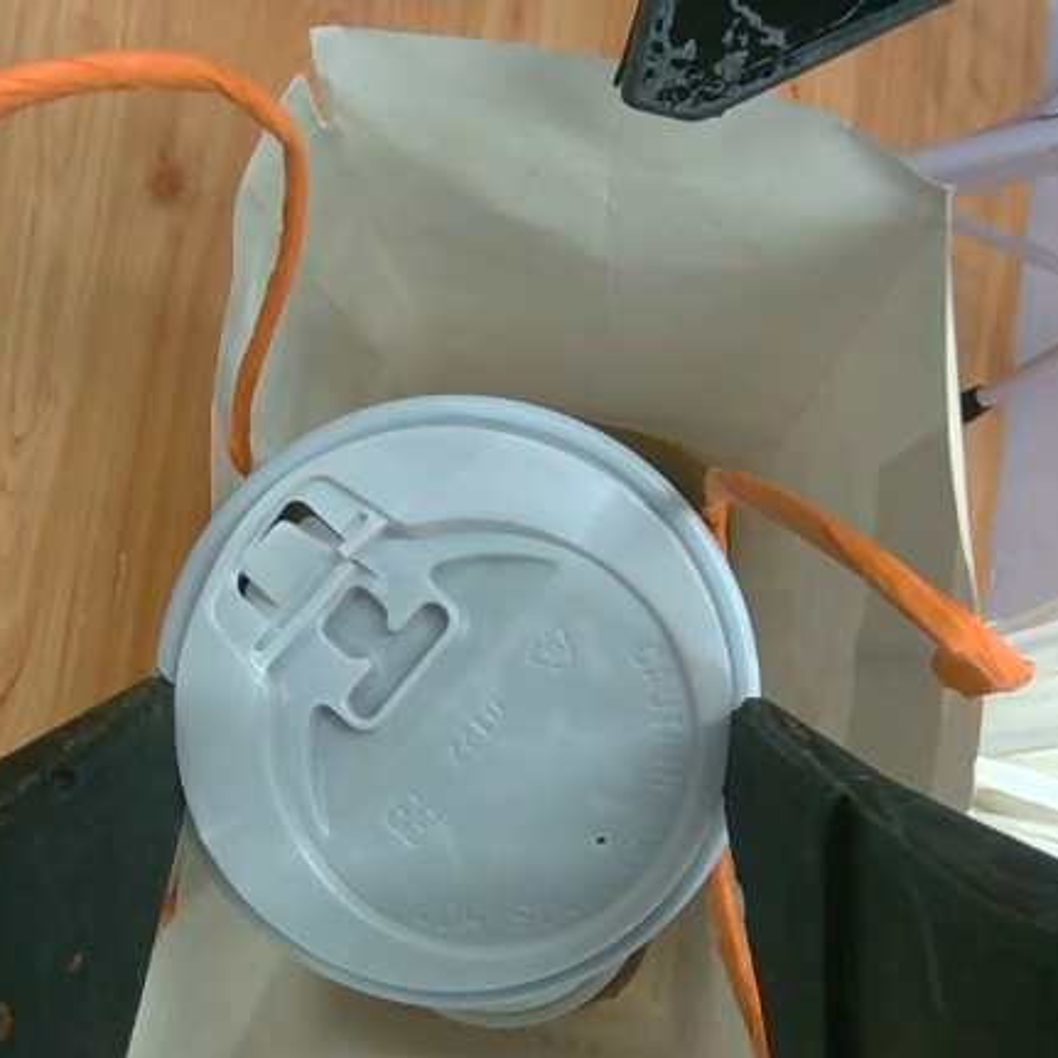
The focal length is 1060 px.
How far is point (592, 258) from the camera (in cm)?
21.1
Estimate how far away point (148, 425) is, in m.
0.351
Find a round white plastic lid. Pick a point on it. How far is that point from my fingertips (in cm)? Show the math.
Where the fingertips would meet: at (452, 711), depth ≈ 14.9 cm
Round white plastic lid: at (457, 656), depth ≈ 14.2 cm
Ahead = object depth − fingertip depth = 14.2 − 14.9 = -0.7 cm
Right of the fingertips ≈ 0.1 cm
Down from the fingertips ≈ -0.8 cm
Total distance = √(ahead² + right² + down²) = √((-0.7)² + 0.1² + (-0.8)²) = 1.1 cm
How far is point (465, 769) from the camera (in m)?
0.143
